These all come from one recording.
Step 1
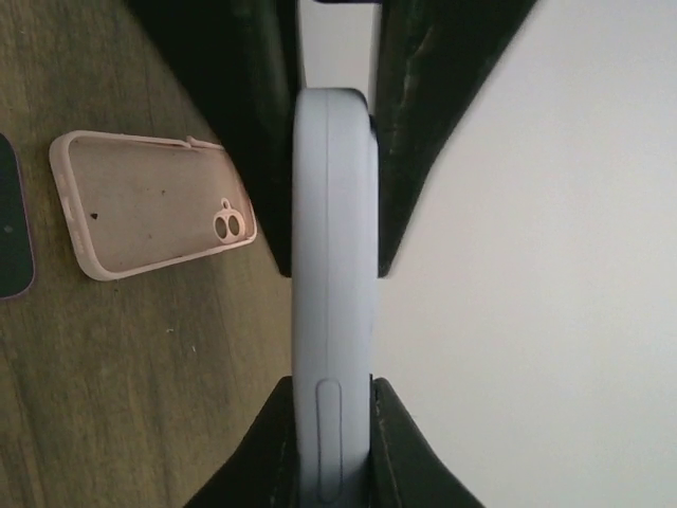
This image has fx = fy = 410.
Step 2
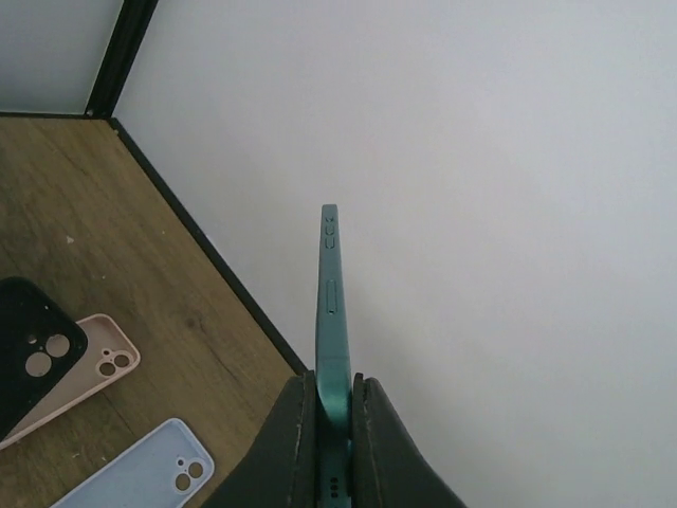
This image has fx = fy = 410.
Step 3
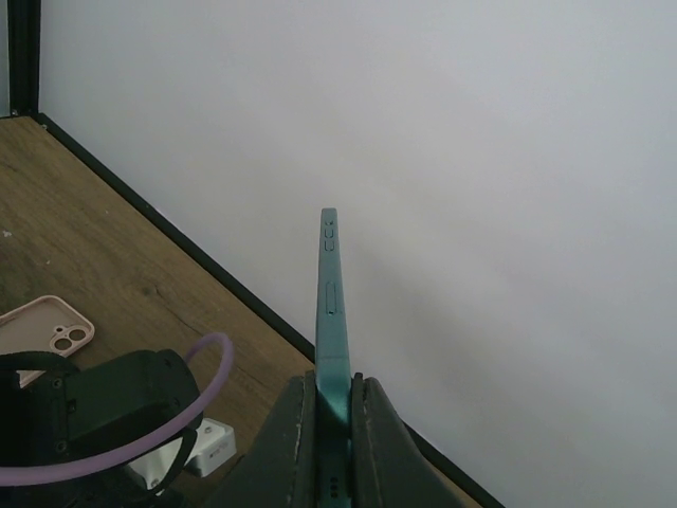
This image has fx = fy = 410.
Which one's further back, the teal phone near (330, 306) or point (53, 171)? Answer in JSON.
{"estimate": "point (53, 171)"}
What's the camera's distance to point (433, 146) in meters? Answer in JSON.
{"estimate_m": 0.434}
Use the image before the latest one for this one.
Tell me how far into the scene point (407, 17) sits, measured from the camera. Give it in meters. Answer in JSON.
{"estimate_m": 0.440}
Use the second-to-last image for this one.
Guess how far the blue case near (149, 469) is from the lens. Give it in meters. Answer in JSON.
{"estimate_m": 0.404}
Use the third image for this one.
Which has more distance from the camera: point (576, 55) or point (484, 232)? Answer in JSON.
{"estimate": "point (484, 232)"}
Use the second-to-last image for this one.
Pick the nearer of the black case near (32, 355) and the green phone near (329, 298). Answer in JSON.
{"estimate": "green phone"}
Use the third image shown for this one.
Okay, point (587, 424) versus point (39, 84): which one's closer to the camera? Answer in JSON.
{"estimate": "point (587, 424)"}
